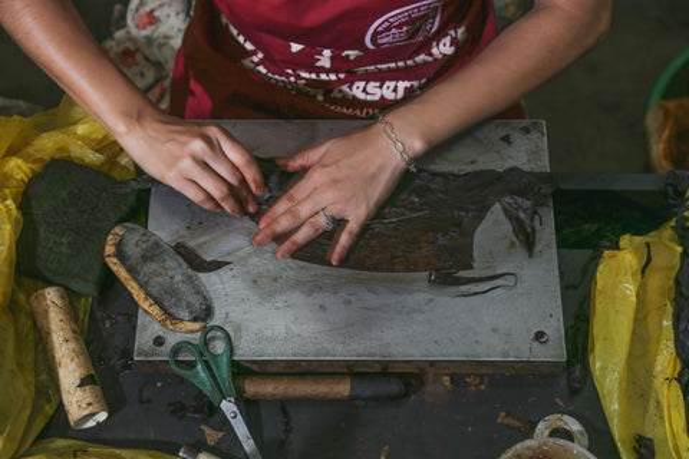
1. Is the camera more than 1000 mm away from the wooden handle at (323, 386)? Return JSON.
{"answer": false}
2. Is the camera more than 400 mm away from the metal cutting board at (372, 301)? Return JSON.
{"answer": true}
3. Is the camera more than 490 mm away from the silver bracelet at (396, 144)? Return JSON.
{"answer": true}
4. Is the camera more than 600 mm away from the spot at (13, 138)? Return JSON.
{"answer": true}
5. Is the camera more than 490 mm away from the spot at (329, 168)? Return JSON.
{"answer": true}
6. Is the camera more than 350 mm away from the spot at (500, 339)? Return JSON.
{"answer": true}
